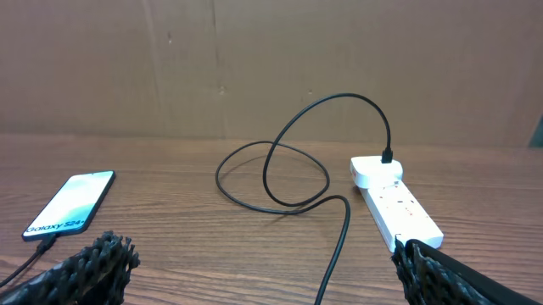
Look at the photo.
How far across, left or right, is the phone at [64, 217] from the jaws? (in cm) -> Left by 28.9 centimeters
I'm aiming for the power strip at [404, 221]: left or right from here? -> Right
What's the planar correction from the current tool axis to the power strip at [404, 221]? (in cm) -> Right by 16.5 centimeters, then down by 14.8 centimeters
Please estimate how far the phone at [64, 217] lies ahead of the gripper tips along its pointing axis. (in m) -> 0.236 meters
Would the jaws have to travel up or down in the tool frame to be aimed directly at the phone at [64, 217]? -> Down
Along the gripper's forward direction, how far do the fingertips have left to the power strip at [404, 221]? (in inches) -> 7.9 inches
